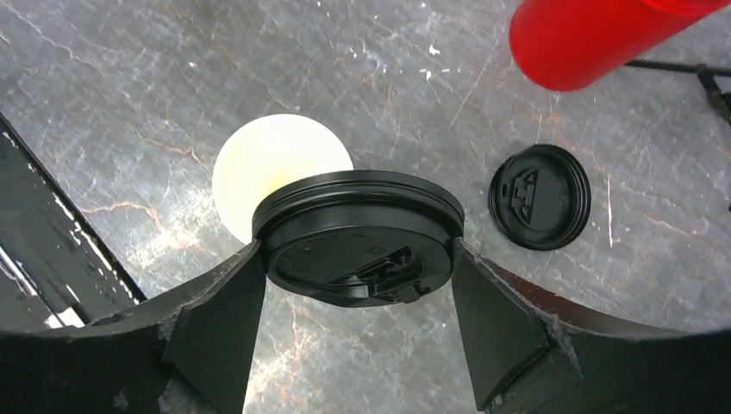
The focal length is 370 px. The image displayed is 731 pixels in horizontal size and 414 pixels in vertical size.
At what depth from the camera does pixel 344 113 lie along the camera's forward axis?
1.145 feet

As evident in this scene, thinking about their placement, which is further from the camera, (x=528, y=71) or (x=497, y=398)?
(x=528, y=71)

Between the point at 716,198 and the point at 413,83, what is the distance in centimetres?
32.1

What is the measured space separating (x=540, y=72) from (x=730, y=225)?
0.244 m

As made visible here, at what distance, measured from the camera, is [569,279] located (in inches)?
13.87

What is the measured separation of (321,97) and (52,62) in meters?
0.246

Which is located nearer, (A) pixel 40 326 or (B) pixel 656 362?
(B) pixel 656 362

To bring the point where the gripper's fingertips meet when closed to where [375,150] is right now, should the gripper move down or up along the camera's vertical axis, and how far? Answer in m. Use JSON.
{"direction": "up", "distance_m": 0.071}

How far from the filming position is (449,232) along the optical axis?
13.7cm

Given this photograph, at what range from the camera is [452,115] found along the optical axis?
1.163ft

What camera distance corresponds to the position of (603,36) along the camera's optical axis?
10.64 inches

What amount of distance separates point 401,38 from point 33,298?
0.405 metres

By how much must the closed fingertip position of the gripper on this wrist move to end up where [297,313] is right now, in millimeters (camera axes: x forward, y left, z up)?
(187, 58, -78)

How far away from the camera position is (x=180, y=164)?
33.8 centimetres

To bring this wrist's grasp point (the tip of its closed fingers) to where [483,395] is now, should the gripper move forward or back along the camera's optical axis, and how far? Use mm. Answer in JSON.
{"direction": "back", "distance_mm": 39}

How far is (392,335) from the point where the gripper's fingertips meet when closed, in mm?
217

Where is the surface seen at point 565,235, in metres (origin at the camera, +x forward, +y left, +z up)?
(0.329, -0.179, -0.025)

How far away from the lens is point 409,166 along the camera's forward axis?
1.146 ft

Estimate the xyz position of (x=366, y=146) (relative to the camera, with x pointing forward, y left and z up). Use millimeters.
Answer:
(348, -3, 58)

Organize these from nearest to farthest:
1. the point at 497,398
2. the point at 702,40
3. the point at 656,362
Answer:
the point at 656,362 < the point at 497,398 < the point at 702,40

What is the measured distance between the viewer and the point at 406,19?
0.357 m

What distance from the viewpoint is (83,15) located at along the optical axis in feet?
1.117

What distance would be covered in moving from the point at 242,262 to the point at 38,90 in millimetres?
359

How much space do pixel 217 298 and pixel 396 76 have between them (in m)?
0.306

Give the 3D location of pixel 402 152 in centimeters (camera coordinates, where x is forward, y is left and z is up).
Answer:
(35.0, -3.6, 5.2)

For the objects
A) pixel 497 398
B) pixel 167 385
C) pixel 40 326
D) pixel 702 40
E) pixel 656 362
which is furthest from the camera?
pixel 702 40
